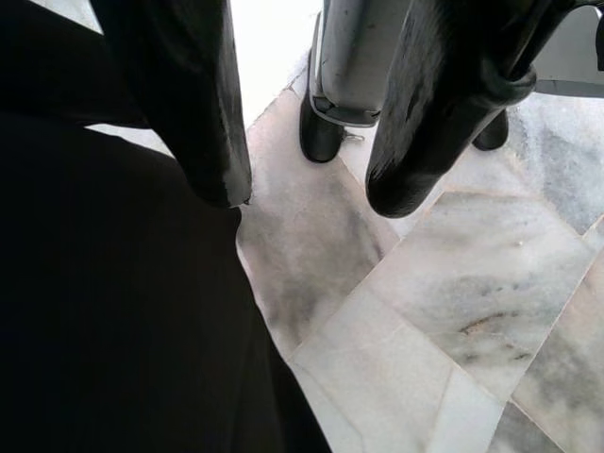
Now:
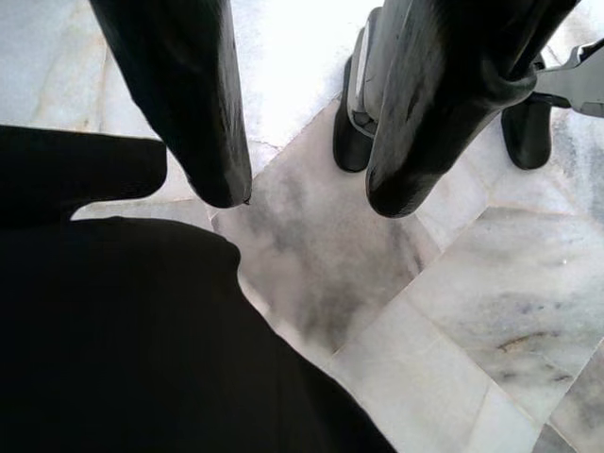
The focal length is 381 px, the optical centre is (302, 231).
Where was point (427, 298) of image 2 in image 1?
[388, 286]
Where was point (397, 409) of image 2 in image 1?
[364, 397]
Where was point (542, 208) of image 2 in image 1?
[496, 191]
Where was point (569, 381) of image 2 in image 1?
[528, 359]
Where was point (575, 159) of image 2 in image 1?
[526, 142]
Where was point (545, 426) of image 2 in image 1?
[507, 403]
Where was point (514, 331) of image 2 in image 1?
[475, 314]
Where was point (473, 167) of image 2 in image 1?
hidden
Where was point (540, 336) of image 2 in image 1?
[499, 317]
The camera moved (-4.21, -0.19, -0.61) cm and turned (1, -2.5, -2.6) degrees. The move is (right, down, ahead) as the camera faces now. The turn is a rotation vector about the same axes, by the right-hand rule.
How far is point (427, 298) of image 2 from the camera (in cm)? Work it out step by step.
Same point in image 1: (388, 286)
Lens distortion: small
With the camera's turn undone = (388, 286) rotated by (-1, 2.5, 2.6) degrees = (403, 298)
Parallax in x = 403 - 427 = -24 px
Pixels from centre = 403 - 302 = 101 px
Depth = (focal length * move right - pixels from centre * move ahead) / parallax = (381 * (-4.21) - 101 * (-0.61)) / (-24) = (-1604.01 - (-61.61)) / (-24) = -1542.4 / (-24) = 64.3 cm
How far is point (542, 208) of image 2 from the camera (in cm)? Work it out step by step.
Same point in image 1: (496, 191)
Lens distortion: small
With the camera's turn undone = (496, 191) rotated by (-1, 2.5, 2.6) degrees = (519, 206)
Parallax in x = 519 - 542 = -23 px
Pixels from centre = 519 - 302 = 217 px
Depth = (focal length * move right - pixels from centre * move ahead) / parallax = (381 * (-4.21) - 217 * (-0.61)) / (-23) = (-1604.01 - (-132.37)) / (-23) = -1471.64 / (-23) = 64.0 cm
